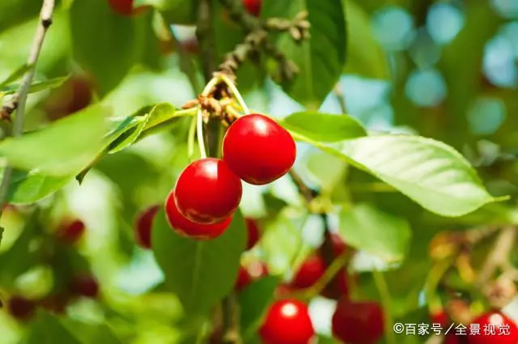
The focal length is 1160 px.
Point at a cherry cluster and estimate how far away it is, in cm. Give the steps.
Location: (225, 176)
Opposite edges: (173, 229), (282, 127)
Size in the image = √((282 − 173)² + (229 − 127)²) = 149 px
Physical size ≈ 4.0 cm
Distance = focal length × physical size ÷ size in the image = 1160 × 4.0 ÷ 149 = 31.1 cm
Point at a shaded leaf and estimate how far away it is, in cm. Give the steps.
Location: (417, 170)
Opposite edges: (294, 134), (494, 199)
Size in the image = √((494 − 294)² + (199 − 134)²) = 210 px
Physical size ≈ 6.1 cm
Distance = focal length × physical size ÷ size in the image = 1160 × 6.1 ÷ 210 = 33.7 cm
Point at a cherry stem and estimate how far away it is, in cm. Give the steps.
Location: (326, 277)
Opposite edges: (305, 298), (348, 254)
Size in the image = √((348 − 305)² + (298 − 254)²) = 62 px
Physical size ≈ 2.4 cm
Distance = focal length × physical size ÷ size in the image = 1160 × 2.4 ÷ 62 = 44.9 cm
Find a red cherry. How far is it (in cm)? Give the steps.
Location: (258, 149)
Opposite edges: (227, 131), (290, 167)
Size in the image = √((290 − 227)² + (167 − 131)²) = 73 px
Physical size ≈ 2.0 cm
Distance = focal length × physical size ÷ size in the image = 1160 × 2.0 ÷ 73 = 31.8 cm
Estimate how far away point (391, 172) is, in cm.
33.7
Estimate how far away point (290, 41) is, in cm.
42.5
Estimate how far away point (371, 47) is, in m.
0.502
